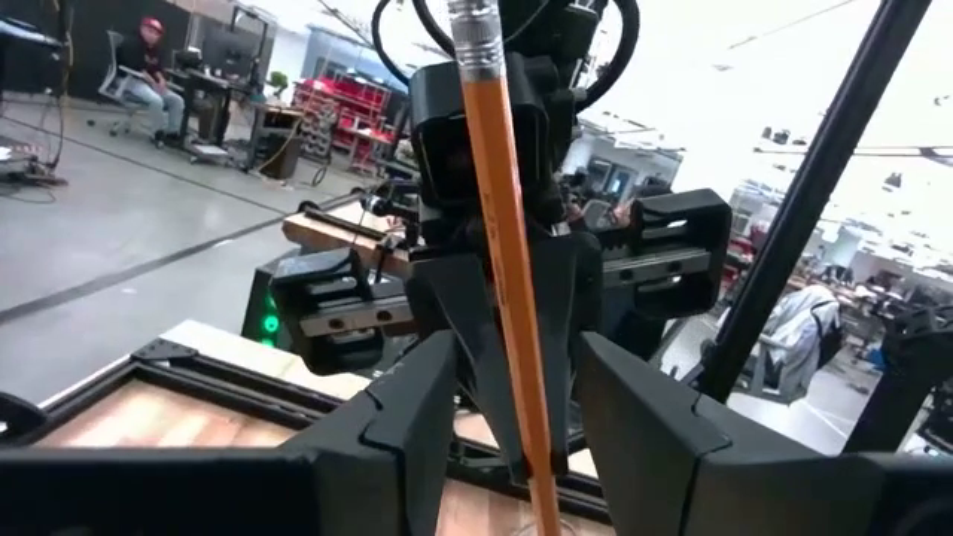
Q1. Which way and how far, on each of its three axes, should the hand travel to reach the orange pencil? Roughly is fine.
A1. 0 cm left, 1 cm up, 1 cm back.

